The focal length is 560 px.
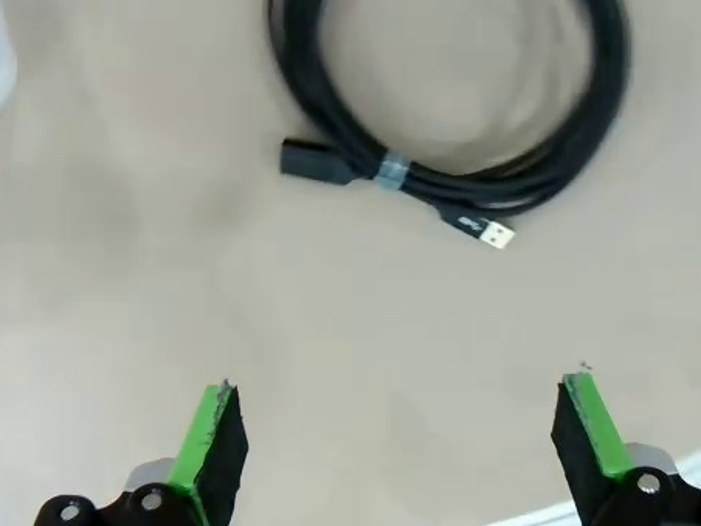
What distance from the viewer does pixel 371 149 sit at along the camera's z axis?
0.236m

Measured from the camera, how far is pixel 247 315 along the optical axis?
0.933 feet

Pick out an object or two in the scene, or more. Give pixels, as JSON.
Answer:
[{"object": "cable", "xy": [371, 166]}]

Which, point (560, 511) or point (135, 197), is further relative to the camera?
point (560, 511)

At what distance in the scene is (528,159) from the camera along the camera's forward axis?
0.238m

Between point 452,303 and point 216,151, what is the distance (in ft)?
0.443

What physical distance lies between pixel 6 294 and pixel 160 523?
264 millimetres

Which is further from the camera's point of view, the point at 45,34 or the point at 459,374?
the point at 459,374

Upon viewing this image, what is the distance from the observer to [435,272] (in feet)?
0.881

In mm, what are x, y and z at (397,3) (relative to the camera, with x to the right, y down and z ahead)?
(19, -111, 223)

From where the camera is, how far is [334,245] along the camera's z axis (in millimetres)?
267

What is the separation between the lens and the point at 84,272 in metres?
0.281

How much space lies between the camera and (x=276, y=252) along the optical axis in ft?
0.886

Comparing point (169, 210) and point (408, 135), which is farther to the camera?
point (169, 210)

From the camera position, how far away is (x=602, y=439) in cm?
10.5

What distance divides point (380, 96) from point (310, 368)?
0.472 ft

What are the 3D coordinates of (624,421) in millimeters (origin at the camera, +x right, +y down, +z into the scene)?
(161, 96, 298)

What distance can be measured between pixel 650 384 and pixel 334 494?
7.96 inches
